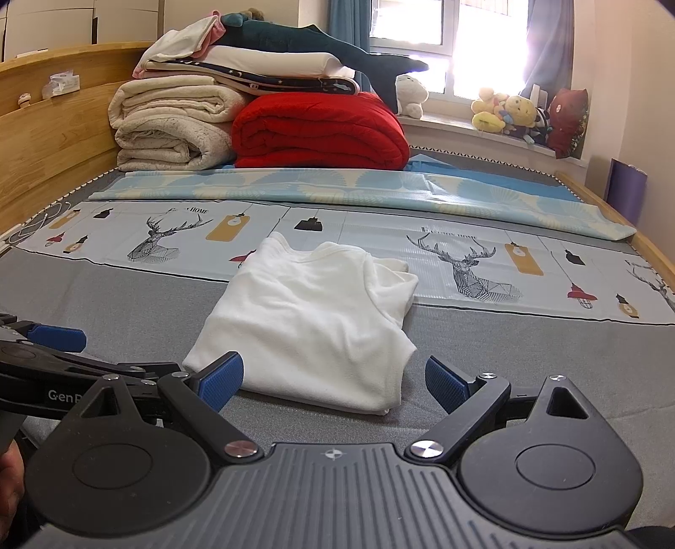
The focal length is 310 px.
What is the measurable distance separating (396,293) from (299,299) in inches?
4.73

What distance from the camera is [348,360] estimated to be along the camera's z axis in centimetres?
31.1

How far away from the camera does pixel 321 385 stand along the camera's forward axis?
29.9 cm

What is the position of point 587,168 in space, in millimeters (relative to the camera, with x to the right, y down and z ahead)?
(1305, -597, 1158)

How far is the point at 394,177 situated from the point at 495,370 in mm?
703

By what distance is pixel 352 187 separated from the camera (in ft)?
2.73

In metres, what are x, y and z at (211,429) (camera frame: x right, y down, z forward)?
(-0.029, 0.034, 0.064)

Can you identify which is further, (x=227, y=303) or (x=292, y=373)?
(x=227, y=303)

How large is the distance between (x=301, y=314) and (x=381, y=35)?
2285mm

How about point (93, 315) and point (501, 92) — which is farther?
point (501, 92)

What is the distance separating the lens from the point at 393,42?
172.9cm

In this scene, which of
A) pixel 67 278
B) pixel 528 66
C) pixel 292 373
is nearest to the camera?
pixel 292 373

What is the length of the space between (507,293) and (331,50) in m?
1.01

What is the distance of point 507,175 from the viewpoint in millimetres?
1117

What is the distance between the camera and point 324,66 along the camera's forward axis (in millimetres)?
855

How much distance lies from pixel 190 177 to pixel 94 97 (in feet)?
2.15

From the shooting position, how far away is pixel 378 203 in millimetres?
746

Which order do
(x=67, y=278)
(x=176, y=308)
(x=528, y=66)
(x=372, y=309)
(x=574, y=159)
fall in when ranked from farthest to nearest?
(x=528, y=66) → (x=574, y=159) → (x=67, y=278) → (x=176, y=308) → (x=372, y=309)

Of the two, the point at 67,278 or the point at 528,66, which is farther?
the point at 528,66

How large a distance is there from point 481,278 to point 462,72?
205.5 cm

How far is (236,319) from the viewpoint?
0.35 m

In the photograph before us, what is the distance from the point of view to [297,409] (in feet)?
0.99

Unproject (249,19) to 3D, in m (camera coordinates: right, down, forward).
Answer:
(-0.341, -1.059, 0.900)
